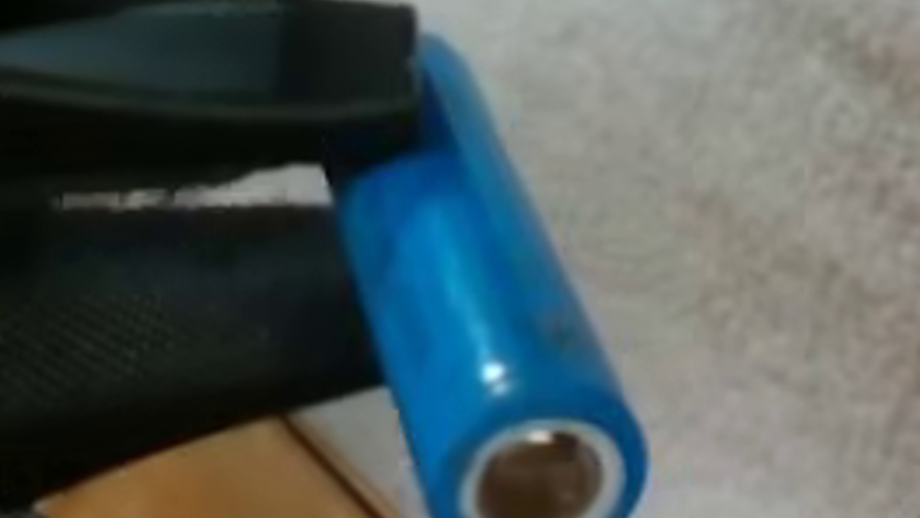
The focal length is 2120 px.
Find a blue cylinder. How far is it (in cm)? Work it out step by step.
Location: (526, 439)
Endpoints: (383, 352), (561, 268)
Span in pixels = sqrt((561 - 383)^2 + (352 - 268)^2) = 197 px
Physical span: about 1.7 cm
Distance = focal length * physical span / span in pixels = 2120 * 1.7 / 197 = 18.3 cm
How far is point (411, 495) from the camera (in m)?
0.54
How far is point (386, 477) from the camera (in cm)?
55.2
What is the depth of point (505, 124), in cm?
54.9
